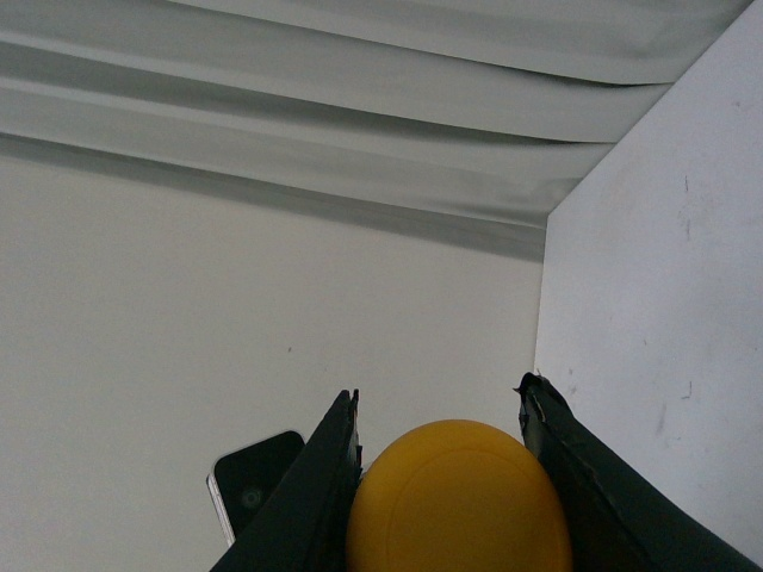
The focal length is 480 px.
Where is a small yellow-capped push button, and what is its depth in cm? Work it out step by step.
Position in the image: (457, 499)
Edge pixels: (357, 496), (556, 496)
Apparent span = 556 − 357 = 199 px
Actual span ≈ 3.3 cm
Depth = focal length × actual span / apparent span = 480 × 3.3 / 199 = 8.0 cm
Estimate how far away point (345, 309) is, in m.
0.84
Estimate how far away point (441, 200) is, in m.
0.84
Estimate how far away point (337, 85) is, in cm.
55.0
